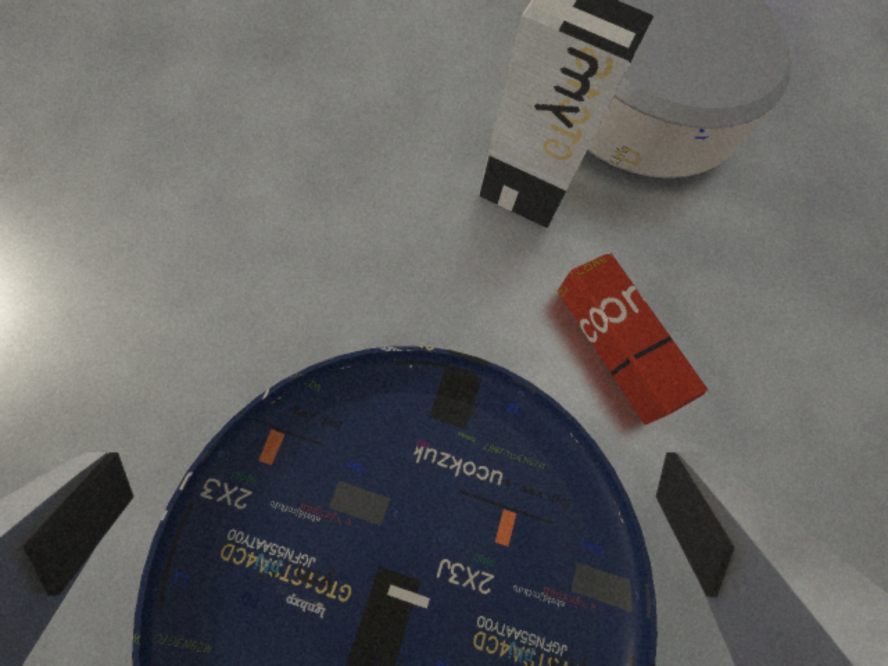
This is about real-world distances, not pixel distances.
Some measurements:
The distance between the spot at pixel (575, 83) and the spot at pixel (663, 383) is 3.5in.
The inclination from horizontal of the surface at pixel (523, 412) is 32°.
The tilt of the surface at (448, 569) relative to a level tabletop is 0°.
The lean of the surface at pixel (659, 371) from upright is 90°.
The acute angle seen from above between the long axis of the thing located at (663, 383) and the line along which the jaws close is 62°.
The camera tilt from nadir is 22°.
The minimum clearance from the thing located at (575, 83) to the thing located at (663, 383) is 0.9in.
